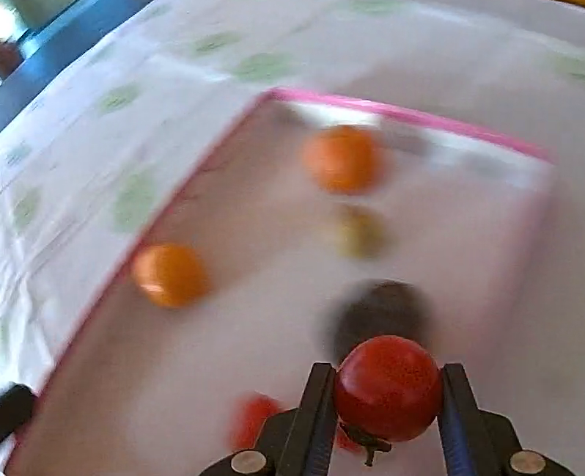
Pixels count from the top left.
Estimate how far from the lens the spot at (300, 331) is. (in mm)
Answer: roughly 219 mm
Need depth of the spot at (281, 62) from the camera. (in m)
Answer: roughly 0.370 m
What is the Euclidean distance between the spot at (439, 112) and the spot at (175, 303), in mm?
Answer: roughly 202 mm
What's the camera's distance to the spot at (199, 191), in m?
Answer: roughly 0.278 m
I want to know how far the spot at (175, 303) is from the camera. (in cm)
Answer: roughly 23.6 cm
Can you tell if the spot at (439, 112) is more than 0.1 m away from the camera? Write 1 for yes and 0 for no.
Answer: 1
